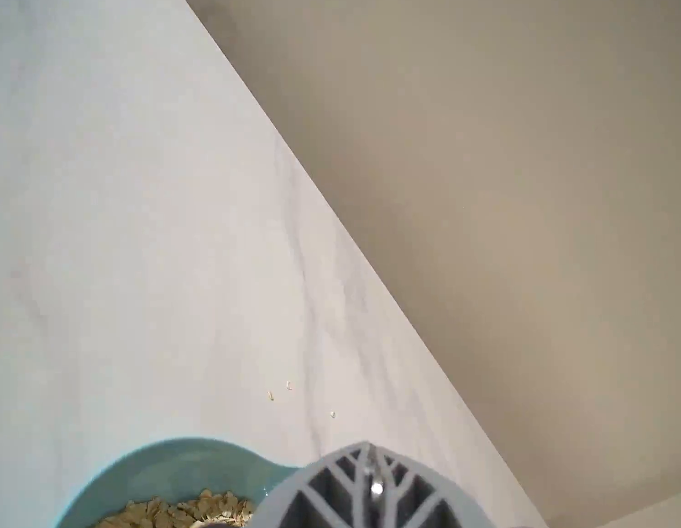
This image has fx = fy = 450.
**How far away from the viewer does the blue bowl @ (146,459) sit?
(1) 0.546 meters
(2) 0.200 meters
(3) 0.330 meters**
2

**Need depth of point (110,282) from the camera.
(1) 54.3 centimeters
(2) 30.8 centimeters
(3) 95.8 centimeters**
2

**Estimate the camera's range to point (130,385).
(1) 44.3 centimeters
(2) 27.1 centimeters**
2

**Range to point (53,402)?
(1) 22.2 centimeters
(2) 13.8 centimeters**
1

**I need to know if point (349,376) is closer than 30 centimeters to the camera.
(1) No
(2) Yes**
1

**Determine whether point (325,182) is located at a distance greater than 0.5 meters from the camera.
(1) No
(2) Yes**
2

